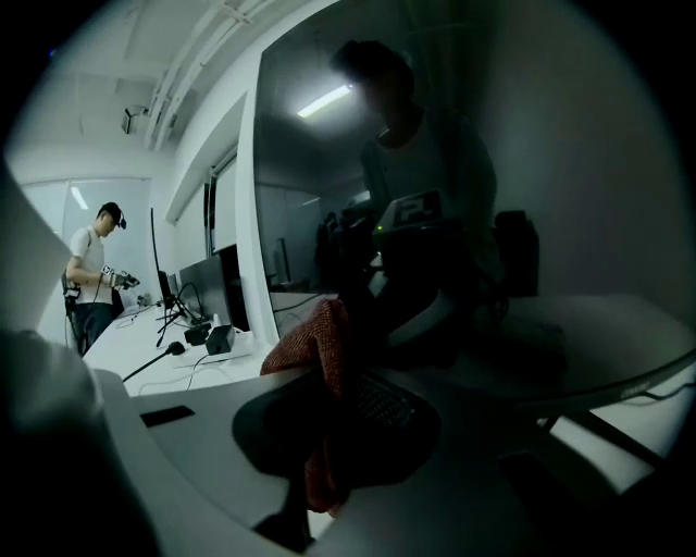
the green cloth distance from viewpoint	No green cloth in view
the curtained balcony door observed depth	Curtained balcony door not visible
